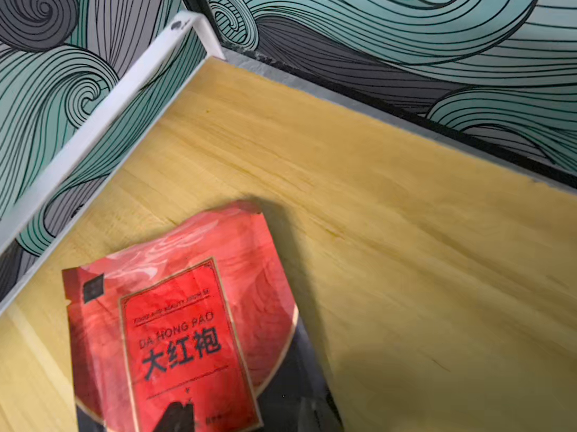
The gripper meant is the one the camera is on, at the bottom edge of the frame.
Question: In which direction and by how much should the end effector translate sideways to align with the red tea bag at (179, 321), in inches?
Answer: 0.8in left

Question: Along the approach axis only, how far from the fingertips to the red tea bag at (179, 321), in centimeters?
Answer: About 2.5cm

